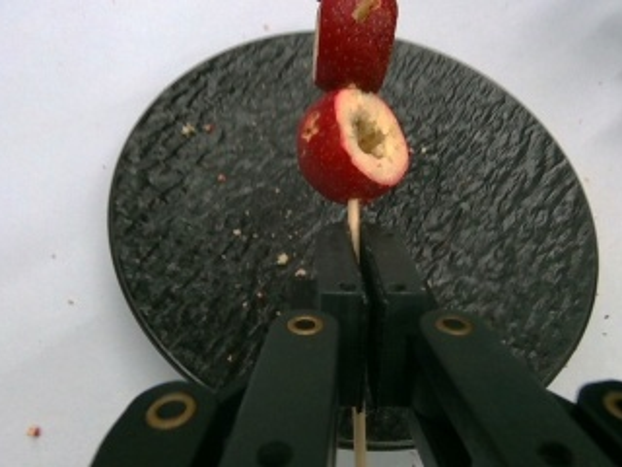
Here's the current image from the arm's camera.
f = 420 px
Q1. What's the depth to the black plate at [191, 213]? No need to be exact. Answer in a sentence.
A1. I'd estimate 18 centimeters.

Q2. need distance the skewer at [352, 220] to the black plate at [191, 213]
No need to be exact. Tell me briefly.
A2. Around 10 centimeters, point to point.

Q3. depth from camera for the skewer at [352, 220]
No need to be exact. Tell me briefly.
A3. Somewhere near 10 centimeters.

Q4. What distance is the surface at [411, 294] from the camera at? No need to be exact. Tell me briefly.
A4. About 8 centimeters from the camera.

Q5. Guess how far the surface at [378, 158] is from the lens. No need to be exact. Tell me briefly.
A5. Somewhere near 9 centimeters.

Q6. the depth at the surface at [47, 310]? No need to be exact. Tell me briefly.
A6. Depth: 17 centimeters.

